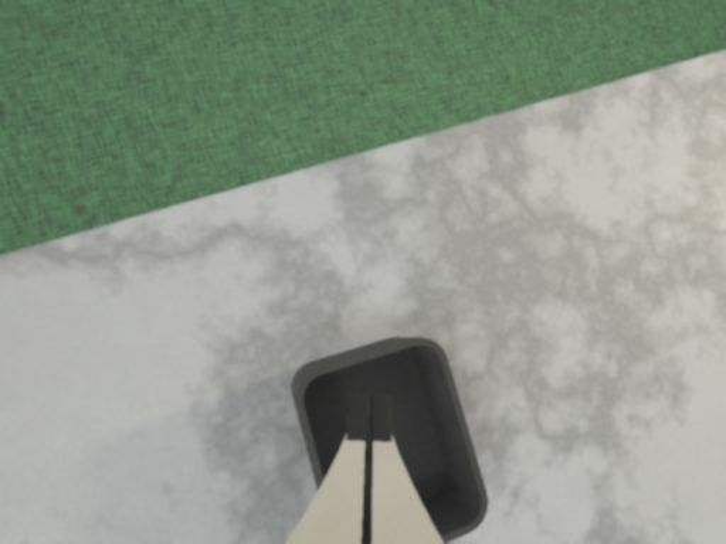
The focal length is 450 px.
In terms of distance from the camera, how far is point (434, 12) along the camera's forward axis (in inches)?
45.32

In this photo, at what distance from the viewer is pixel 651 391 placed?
33.4 centimetres

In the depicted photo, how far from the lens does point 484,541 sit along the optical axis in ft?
0.965

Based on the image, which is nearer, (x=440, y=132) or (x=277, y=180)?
(x=277, y=180)

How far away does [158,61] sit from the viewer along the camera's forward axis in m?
0.993

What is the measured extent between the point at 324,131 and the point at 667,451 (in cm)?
90.9

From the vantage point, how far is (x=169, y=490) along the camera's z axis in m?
0.261

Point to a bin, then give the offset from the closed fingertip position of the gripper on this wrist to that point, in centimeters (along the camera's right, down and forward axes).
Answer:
(414, 425), offset (3.1, 5.6, 14.6)

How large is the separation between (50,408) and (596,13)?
1.525 meters

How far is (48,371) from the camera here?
257mm

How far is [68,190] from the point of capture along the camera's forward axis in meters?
0.921

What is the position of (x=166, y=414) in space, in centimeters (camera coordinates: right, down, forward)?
(-11.6, 8.4, 26.6)

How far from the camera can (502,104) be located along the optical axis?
45.47 inches

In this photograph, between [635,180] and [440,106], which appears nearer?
[635,180]

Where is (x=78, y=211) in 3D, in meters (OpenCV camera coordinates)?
(-0.581, -0.123, 0.919)

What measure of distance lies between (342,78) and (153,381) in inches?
38.11

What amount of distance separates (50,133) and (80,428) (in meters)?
0.909
